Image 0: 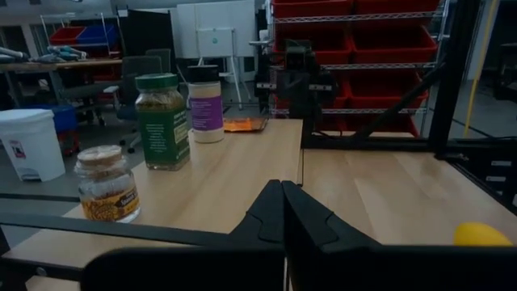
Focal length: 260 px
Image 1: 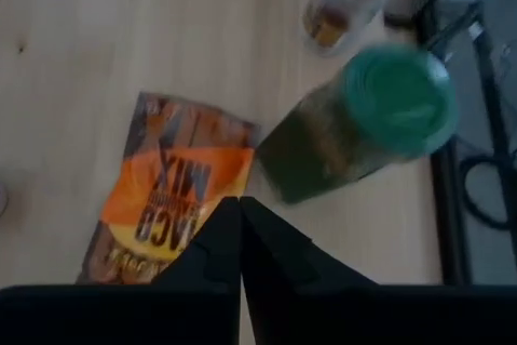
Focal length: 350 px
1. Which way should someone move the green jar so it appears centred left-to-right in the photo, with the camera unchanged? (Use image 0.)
right
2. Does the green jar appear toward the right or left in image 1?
right
